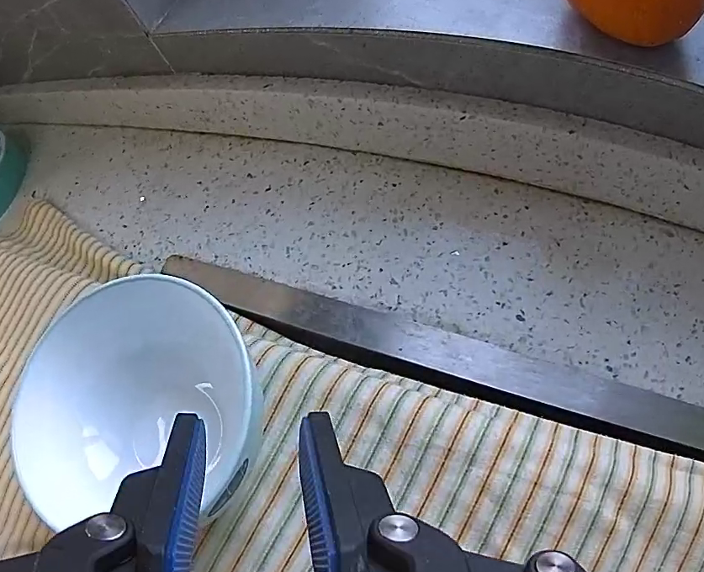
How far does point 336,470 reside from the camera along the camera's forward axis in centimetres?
9.8

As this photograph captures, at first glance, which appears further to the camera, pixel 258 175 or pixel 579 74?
pixel 258 175

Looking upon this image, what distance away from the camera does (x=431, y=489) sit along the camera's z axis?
0.19m

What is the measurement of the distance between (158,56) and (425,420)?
0.910 ft

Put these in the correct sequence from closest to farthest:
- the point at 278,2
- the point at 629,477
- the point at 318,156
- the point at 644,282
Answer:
the point at 629,477 < the point at 644,282 < the point at 278,2 < the point at 318,156

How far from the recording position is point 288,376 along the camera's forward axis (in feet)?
0.74

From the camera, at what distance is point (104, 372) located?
0.674 feet

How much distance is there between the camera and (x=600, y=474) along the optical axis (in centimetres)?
18.0

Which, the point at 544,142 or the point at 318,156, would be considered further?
the point at 318,156

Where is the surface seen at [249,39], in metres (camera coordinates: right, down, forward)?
(-0.053, -0.140, 0.268)

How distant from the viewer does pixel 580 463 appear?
18.5 cm

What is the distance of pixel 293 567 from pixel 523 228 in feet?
0.66

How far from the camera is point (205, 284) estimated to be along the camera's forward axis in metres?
0.29

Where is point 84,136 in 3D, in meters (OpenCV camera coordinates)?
(-0.226, -0.132, 0.393)

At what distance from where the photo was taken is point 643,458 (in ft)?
0.61

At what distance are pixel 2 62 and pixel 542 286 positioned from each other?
0.47 metres

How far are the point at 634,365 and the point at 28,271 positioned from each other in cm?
36.4

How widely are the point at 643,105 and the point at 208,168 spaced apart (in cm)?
27.0

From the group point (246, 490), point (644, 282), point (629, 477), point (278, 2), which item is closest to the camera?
point (629, 477)

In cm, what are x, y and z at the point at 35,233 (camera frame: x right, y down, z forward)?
(-24.4, -4.3, 35.1)

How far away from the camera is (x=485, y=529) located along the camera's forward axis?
0.18 meters

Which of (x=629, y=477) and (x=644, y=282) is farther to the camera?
(x=644, y=282)

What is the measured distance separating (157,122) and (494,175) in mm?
246
